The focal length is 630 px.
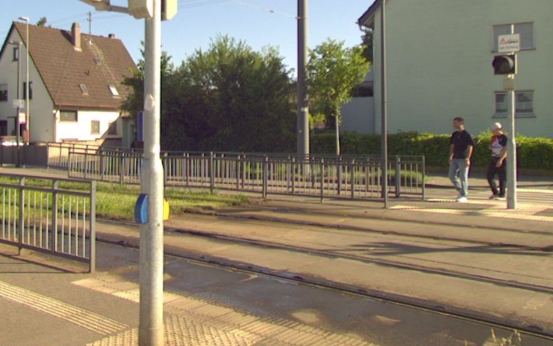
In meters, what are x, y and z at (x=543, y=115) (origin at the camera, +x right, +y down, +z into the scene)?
(10.77, -2.37, 27.56)

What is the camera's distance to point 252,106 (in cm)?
2824

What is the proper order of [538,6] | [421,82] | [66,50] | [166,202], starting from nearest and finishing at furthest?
[166,202], [538,6], [421,82], [66,50]

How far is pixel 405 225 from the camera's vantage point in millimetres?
10456

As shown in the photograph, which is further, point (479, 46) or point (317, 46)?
point (479, 46)

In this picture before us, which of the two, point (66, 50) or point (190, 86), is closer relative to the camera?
point (190, 86)

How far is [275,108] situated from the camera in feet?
92.1

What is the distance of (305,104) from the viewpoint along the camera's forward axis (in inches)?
919

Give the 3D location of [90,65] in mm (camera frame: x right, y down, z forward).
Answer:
(-15156, -8497, 49090)

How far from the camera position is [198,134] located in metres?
31.6

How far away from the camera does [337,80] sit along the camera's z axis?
886 inches

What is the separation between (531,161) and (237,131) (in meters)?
12.0

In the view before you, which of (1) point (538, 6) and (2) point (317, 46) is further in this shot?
(1) point (538, 6)

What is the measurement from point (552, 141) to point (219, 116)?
13.7 metres

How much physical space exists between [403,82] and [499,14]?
15.8ft

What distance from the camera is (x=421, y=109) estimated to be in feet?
97.3

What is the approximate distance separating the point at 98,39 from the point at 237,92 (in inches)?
1146

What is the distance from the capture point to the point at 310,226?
10611mm

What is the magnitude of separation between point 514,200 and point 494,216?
3.53m

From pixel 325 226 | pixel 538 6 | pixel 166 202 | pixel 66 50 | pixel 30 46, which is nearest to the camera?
pixel 325 226

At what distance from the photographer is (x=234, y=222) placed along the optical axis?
34.6ft

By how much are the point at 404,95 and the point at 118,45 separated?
3234cm

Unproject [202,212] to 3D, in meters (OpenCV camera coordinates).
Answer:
(-1.40, 0.73, 11.70)
